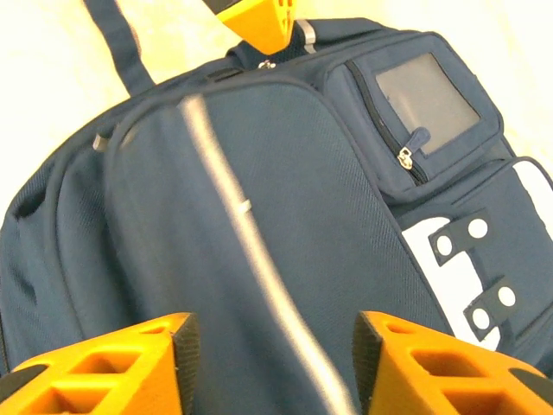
farther from camera: the spot at (x=84, y=29) or the spot at (x=66, y=361)?
Answer:
The spot at (x=84, y=29).
farther from camera: the spot at (x=442, y=18) or the spot at (x=452, y=223)?
Answer:
The spot at (x=442, y=18).
farther from camera: the spot at (x=391, y=40) or the spot at (x=518, y=118)?
Answer:
The spot at (x=518, y=118).
Looking at this photo, what's the depth of the spot at (x=16, y=76)?
Answer:
0.252 m.
